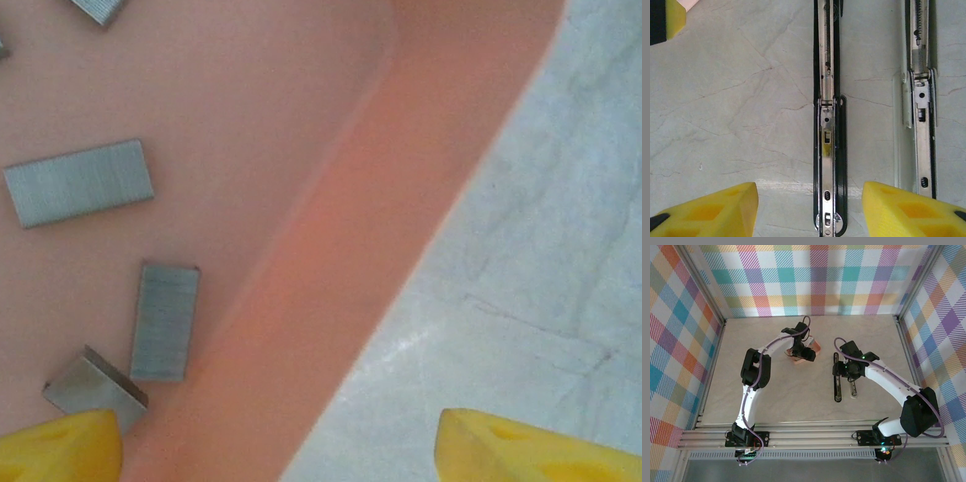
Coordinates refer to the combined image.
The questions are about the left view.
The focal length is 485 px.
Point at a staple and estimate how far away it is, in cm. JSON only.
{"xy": [94, 387], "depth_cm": 10.8}
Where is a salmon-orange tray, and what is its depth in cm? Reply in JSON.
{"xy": [294, 324], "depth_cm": 9.4}
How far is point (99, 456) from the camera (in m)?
0.084
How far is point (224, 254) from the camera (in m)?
0.114
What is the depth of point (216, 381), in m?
0.109
